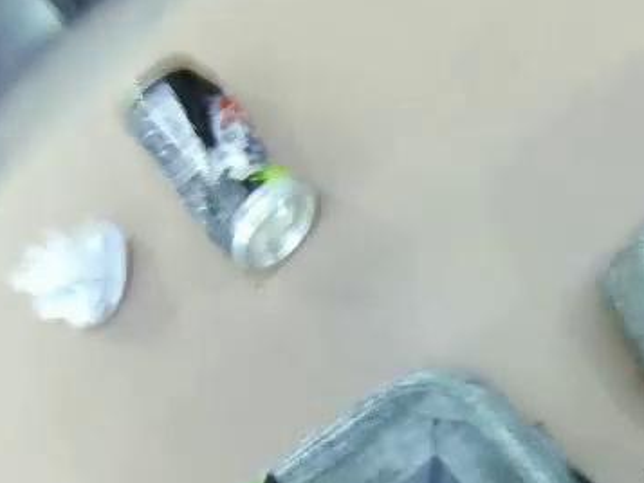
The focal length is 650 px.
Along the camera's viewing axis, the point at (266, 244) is 32.0 centimetres out.
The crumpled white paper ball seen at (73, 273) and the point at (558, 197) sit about 26.3 centimetres from each other.
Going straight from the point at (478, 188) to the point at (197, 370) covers 17.5 centimetres.
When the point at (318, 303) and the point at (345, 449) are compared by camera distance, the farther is the point at (318, 303).
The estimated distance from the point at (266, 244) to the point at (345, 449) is 10.9 centimetres.
